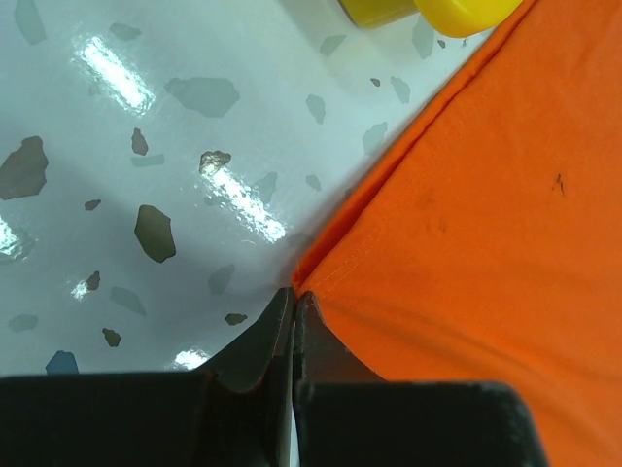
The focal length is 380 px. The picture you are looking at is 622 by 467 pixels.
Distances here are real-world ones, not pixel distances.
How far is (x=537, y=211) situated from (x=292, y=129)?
6.39 inches

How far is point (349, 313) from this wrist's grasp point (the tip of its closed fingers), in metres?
0.036

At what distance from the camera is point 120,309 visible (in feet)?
0.440

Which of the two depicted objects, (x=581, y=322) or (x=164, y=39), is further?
(x=581, y=322)

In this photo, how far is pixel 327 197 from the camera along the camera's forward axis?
6.43 inches

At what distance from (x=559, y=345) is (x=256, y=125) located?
25.3cm

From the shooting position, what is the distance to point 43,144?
0.116 metres

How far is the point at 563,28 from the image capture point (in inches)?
8.22

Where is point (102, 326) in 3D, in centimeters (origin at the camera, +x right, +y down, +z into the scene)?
(-7.6, 3.2, 13.2)

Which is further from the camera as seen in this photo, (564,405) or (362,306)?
(564,405)

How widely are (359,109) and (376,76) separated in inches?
0.66

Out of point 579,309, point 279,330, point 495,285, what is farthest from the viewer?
point 579,309

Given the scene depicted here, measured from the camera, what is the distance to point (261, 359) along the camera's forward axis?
82mm

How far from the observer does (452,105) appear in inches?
7.23

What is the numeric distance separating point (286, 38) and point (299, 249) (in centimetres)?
8.3

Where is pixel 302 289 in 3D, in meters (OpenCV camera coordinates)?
(-0.006, 0.022, 0.161)

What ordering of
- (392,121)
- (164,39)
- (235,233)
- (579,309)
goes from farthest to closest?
(579,309) > (392,121) > (235,233) > (164,39)

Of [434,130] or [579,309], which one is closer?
[434,130]

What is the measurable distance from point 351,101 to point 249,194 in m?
0.059

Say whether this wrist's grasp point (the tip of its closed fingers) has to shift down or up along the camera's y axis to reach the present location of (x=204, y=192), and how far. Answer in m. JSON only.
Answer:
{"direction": "up", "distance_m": 0.041}

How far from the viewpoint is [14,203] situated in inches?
4.53

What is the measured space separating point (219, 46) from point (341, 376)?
0.119 metres

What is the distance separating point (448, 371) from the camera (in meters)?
0.214

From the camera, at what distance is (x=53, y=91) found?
0.377ft

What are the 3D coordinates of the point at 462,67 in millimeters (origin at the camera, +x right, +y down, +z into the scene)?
(71, -83, 185)

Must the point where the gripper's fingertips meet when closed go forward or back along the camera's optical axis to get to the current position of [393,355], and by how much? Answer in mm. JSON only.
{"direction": "forward", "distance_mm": 44}

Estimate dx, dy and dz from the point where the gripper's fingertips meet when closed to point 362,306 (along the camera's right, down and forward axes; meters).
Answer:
(0.029, 0.008, 0.029)
